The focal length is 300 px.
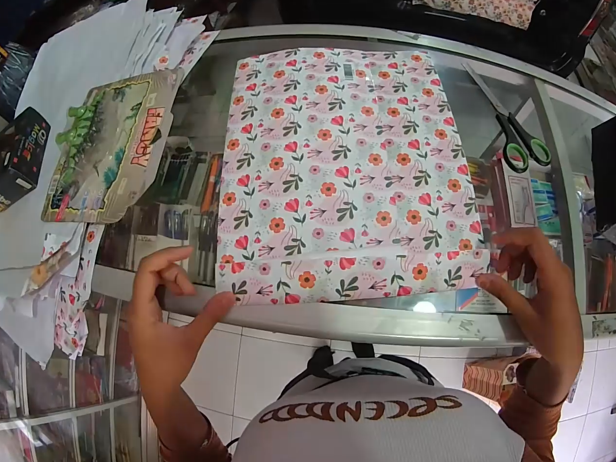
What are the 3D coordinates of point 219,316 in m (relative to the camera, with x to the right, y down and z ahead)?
(-0.075, 0.071, 0.236)

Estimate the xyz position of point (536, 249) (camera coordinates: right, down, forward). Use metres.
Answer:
(0.174, 0.012, 0.179)

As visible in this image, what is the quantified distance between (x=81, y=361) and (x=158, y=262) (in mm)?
1233

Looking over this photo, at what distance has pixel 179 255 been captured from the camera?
21.3 cm

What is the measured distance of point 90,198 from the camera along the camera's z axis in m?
0.28

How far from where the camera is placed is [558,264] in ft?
0.55

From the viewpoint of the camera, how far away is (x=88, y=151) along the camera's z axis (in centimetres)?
27.1

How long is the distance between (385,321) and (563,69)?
1555 mm

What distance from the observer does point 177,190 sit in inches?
20.56

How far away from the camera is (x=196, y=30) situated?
34.5 cm

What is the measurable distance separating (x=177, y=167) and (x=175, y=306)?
375 millimetres

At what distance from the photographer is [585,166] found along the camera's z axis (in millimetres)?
249

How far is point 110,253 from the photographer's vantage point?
0.47 metres

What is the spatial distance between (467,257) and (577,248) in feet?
0.52

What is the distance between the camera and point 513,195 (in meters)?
0.41

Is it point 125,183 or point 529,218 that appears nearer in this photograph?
point 125,183

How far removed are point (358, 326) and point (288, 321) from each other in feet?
0.19

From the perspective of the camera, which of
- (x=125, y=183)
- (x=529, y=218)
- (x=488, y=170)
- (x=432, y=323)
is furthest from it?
(x=488, y=170)

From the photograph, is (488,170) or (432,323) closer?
(432,323)

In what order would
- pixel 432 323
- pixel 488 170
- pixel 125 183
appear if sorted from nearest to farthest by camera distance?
pixel 432 323
pixel 125 183
pixel 488 170

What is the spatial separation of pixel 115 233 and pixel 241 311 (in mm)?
397

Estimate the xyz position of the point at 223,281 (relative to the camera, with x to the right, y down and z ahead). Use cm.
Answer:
(-7.2, 4.2, 24.5)
